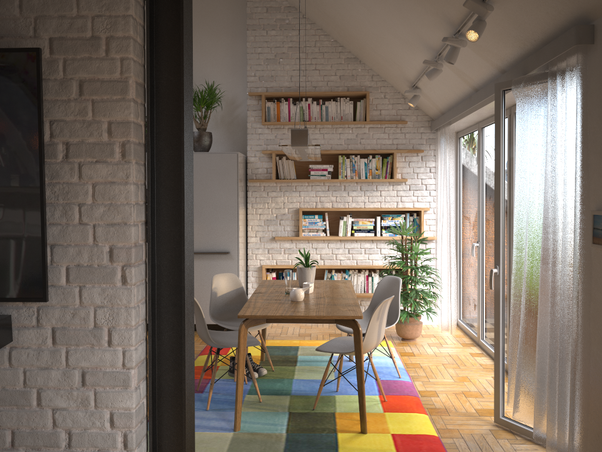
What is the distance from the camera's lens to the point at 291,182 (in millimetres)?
6174

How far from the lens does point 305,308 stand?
11.5 ft

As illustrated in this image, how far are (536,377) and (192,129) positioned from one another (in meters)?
2.43

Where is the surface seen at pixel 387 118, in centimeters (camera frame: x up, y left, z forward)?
(100, -102, 615)

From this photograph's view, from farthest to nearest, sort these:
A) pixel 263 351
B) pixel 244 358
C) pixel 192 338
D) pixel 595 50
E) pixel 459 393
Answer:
1. pixel 263 351
2. pixel 459 393
3. pixel 244 358
4. pixel 595 50
5. pixel 192 338

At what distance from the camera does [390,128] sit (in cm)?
615

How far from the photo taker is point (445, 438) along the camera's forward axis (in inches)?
128

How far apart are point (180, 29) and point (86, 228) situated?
80 cm

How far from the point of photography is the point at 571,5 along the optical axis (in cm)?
261

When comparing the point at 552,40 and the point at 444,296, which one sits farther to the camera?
the point at 444,296

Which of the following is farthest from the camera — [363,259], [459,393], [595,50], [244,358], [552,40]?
[363,259]

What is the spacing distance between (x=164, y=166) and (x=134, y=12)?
0.55m

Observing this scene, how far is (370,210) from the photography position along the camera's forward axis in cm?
610

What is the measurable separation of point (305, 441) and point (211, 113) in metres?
4.38

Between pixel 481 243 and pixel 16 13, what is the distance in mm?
4511

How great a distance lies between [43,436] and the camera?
1811 millimetres

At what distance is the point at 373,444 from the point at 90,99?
8.29 ft

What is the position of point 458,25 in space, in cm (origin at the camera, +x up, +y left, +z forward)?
(125, -111, 365)

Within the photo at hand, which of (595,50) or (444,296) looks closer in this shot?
(595,50)

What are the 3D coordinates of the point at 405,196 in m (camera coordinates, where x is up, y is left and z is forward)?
(0.08, -1.23, 6.16)

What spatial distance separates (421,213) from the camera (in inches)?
239

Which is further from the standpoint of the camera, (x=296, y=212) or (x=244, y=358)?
(x=296, y=212)

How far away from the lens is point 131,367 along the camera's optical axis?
180 centimetres
